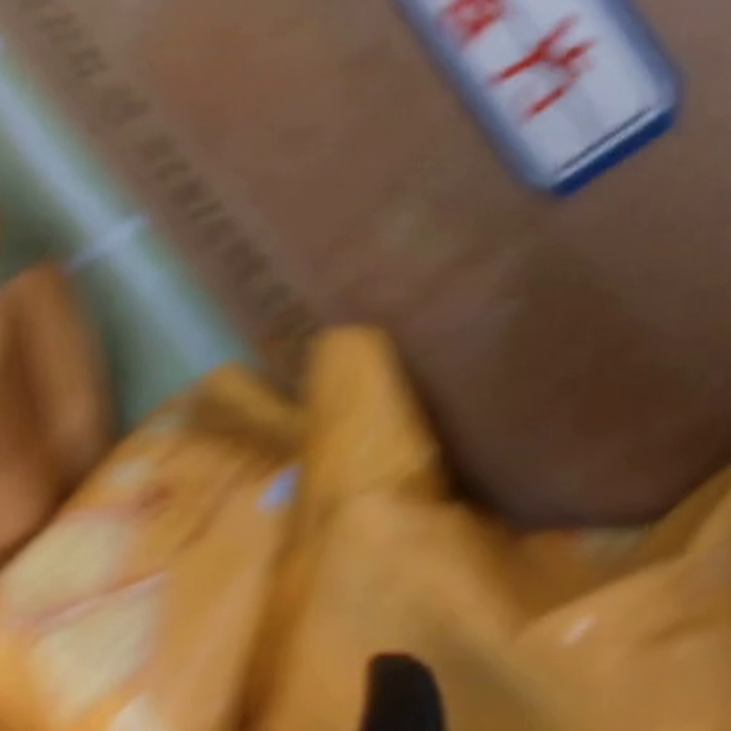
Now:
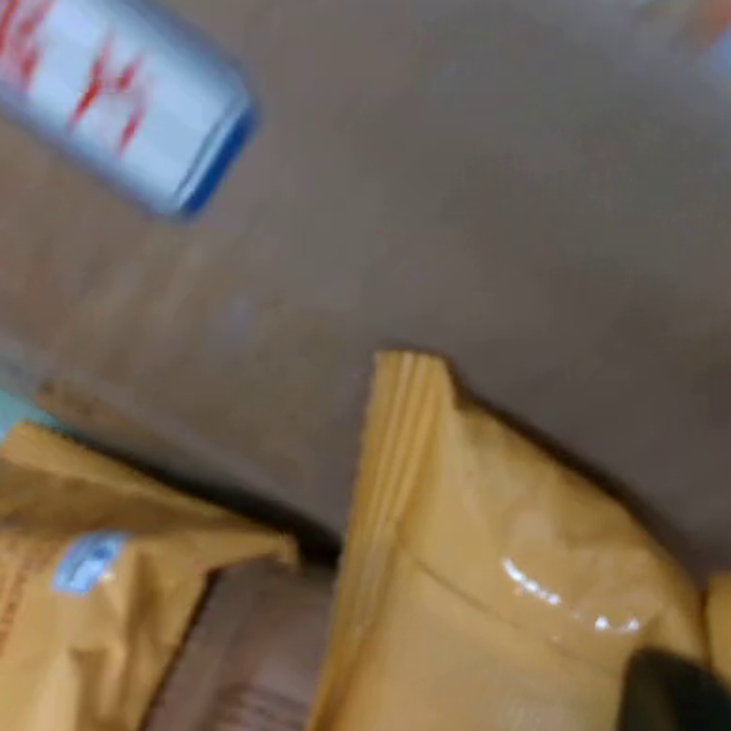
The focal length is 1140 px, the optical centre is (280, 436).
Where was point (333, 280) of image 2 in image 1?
[667, 291]
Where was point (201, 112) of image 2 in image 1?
[624, 102]
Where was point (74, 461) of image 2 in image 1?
[281, 406]
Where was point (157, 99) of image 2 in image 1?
[584, 82]
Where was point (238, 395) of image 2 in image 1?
[499, 380]
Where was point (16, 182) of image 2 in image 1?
[400, 123]
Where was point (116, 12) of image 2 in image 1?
out of view
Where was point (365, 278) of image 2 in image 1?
[701, 297]
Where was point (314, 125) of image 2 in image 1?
[728, 145]
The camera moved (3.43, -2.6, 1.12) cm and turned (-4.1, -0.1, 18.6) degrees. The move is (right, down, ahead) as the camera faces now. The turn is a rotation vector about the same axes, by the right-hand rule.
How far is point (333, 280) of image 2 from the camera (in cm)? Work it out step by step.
Same point in image 1: (667, 291)
Lens distortion: small
Without the rotation = (667, 291) rotated by (4.1, 0.1, -18.6) degrees = (594, 90)
Disparity in x = 594 - 333 = 261 px
Pixels from centre = 594 - 280 = 314 px
Depth = (focal length × move right - pixels from centre × move ahead) / disparity = (1140 × 3.43 - 314 × 1.12) / 261 = (3910.2 - 351.68) / 261 = 3558.52 / 261 = 13.6 cm
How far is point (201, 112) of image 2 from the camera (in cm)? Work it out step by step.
Same point in image 1: (624, 102)
Lens distortion: small
Without the rotation = (624, 102) rotated by (4.1, 0.1, -18.6) degrees = (494, -84)
Disparity in x = 494 - 201 = 293 px
Pixels from centre = 494 - 280 = 214 px
Depth = (focal length × move right - pixels from centre × move ahead) / disparity = (1140 × 3.43 - 214 × 1.12) / 293 = (3910.2 - 239.68) / 293 = 3670.52 / 293 = 12.5 cm
